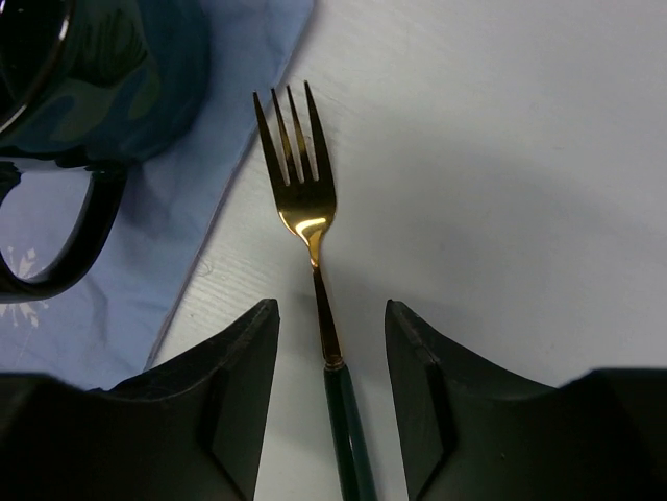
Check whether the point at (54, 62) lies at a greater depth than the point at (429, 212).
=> No
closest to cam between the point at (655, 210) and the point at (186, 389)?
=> The point at (186, 389)
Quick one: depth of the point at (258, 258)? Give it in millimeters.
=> Approx. 164mm
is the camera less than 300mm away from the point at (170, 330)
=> Yes
